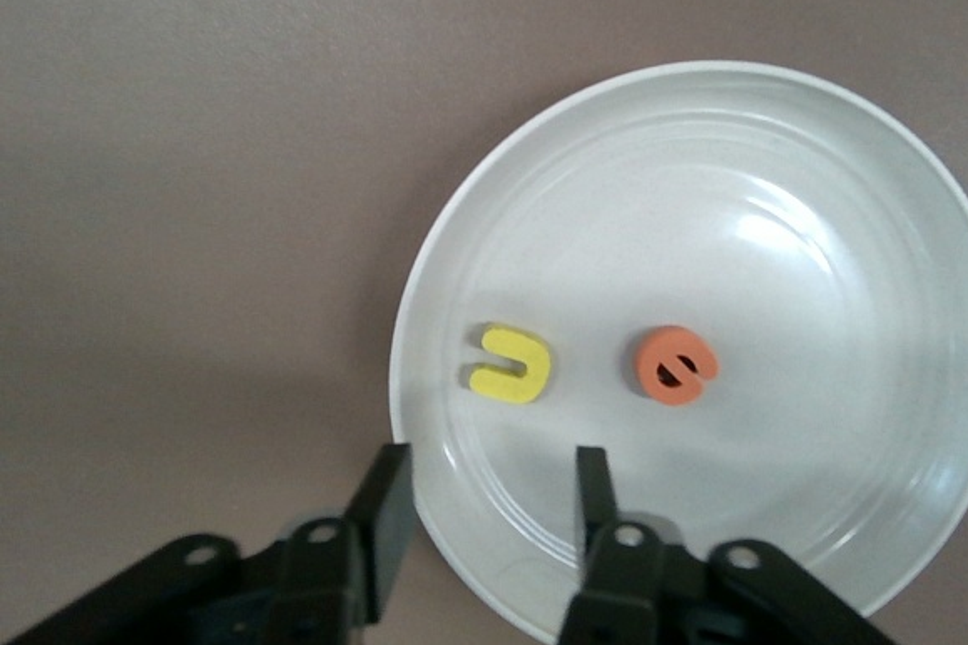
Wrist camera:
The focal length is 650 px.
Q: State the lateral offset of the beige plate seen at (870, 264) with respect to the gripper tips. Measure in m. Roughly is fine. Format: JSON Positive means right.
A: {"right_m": 0.12}
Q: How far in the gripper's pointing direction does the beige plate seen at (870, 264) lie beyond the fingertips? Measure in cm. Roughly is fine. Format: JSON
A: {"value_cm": 6}
